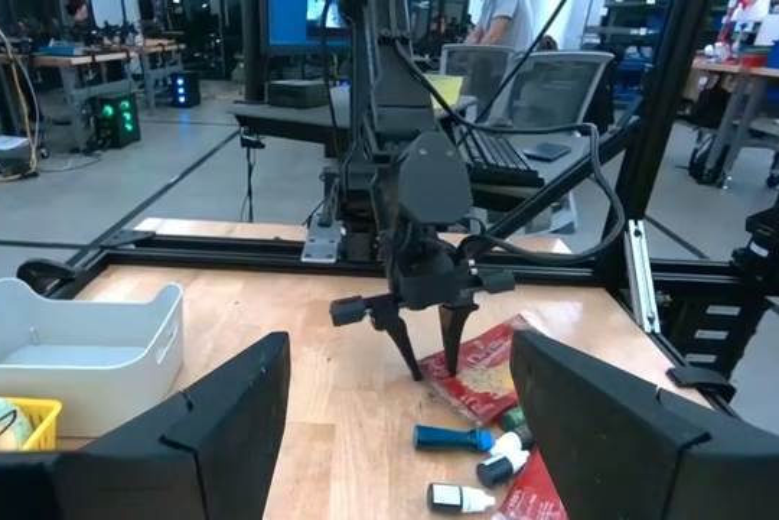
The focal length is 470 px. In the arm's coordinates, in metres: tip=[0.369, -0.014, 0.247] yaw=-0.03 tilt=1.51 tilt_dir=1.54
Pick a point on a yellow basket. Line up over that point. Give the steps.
Yellow basket: pixel (39, 409)
Going straight down, the gripper lands: below the picture
Gap right in the picture ~ -0.245 m
Gap up in the picture ~ 0.186 m
Picture right, in the arm's axes = (cos(yaw), sin(yaw)) = (cos(-0.03), sin(-0.03)) = (1.000, -0.030)
Picture up, in the arm's axes = (-sin(yaw), cos(yaw)) = (0.030, 1.000)
Move = gap right * picture right + gap up * picture up = -0.245 * (1.000, -0.030) + 0.186 * (0.030, 1.000) = (-0.239, 0.193) m
Target = tip + move = (0.369, -0.014) + (-0.239, 0.193) = (0.130, 0.179) m
Distance to move = sqrt((-0.239)**2 + 0.193**2) = 0.307 m
Lined up before moving (within 0.02 m)? 0.307 >= 0.02, so no
